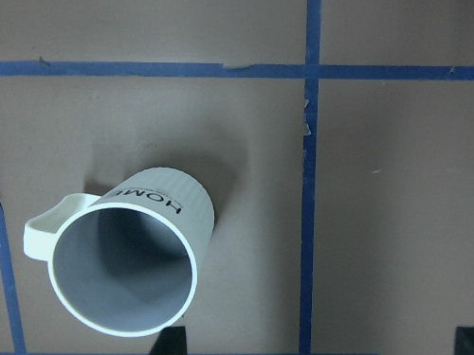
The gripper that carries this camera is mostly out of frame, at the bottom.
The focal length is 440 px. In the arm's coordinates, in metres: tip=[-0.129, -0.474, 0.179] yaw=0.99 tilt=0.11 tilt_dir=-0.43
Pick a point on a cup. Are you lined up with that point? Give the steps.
Cup: at (123, 250)
Spot straight below the gripper: (296, 202)
Gap right in the picture ≈ -0.129 m
Gap up in the picture ≈ -0.029 m
Picture right, in the arm's axes = (cos(yaw), sin(yaw)) = (cos(0.99), sin(0.99)) = (0.549, 0.836)
Picture up, in the arm's axes = (-sin(yaw), cos(yaw)) = (-0.836, 0.549)
Move = gap right × picture right + gap up × picture up = -0.129 × (0.549, 0.836) + (-0.029) × (-0.836, 0.549) = (-0.047, -0.124) m
Target = tip + move = (-0.129, -0.474) + (-0.047, -0.124) = (-0.176, -0.598) m
Length of the move = √((-0.047)² + (-0.124)²) = 0.133 m
Lined up (within 0.02 m)? 0.133 ≥ 0.02, so no
